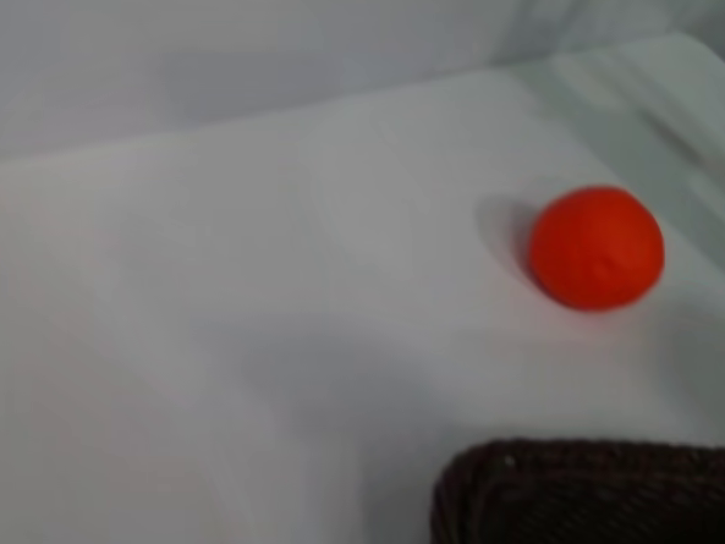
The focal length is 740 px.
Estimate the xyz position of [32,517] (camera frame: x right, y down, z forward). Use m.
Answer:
(-0.130, 0.097, 0.293)

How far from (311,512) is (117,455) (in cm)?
8.7

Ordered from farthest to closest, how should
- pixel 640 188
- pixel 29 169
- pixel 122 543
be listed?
pixel 640 188 > pixel 29 169 > pixel 122 543

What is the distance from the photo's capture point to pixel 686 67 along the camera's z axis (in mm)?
741

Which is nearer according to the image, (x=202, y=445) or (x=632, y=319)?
(x=202, y=445)

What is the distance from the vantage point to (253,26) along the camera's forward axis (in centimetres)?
42.1

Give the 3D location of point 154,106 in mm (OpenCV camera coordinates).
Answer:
(-119, -94, 425)

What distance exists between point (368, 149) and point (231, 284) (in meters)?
0.160

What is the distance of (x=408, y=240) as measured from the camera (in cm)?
46.3

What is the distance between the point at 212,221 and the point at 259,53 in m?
0.106

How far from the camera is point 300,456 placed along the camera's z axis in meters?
0.347

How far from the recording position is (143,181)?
1.381 ft

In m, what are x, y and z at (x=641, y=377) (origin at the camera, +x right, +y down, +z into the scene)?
(0.166, 0.063, 0.451)

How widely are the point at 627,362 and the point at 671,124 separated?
29.3 centimetres

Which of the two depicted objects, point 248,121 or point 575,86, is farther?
point 575,86

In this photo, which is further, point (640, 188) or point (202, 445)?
point (640, 188)

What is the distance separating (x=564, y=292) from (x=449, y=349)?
83 mm

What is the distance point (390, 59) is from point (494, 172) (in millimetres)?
108

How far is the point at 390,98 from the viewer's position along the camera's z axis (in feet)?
1.811

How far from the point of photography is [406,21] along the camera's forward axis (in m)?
0.499

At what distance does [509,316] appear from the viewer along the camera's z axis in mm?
448

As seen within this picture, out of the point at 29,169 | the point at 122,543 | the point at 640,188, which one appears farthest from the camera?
the point at 640,188

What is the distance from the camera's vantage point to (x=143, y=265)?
1.263 ft
